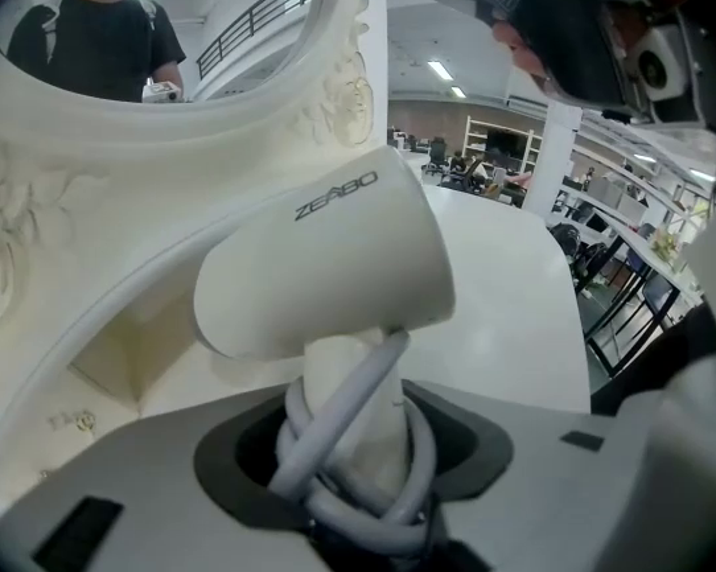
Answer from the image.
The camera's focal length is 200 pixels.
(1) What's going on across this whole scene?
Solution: In the foreground, a white device with a grey cord coiled around its handle is close to the camera, beside a white tabletop and a decorative mirror frame. The mirror reflects a person in a dark T-shirt. Behind it all is a bright, open room with desks, chairs, shelves and ceiling lights.
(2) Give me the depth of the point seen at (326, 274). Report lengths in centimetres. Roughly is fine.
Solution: 7cm
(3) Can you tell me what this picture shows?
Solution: A white device labelled ZEABO with a grey cord wrapped around its handle sits in front of an ornate white mirror frame, with an office-like room behind.
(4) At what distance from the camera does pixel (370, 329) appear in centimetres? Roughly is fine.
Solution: 8cm
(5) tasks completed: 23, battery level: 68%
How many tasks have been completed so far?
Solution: 23 tasks
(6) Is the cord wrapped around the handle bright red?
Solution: No, it's grey.
